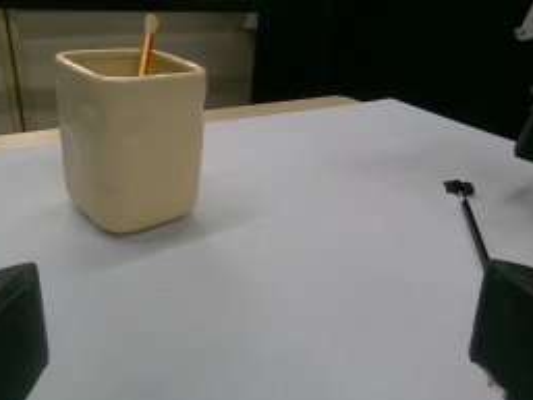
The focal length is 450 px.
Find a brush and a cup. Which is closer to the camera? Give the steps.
Brush: at (471, 218), depth: about 38.3 cm
Cup: at (131, 141), depth: about 28.1 cm
Compare the depths: 28.1 < 38.3
Closer: cup
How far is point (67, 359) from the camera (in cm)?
22.5
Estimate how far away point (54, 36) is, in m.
1.39
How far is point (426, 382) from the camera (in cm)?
23.1
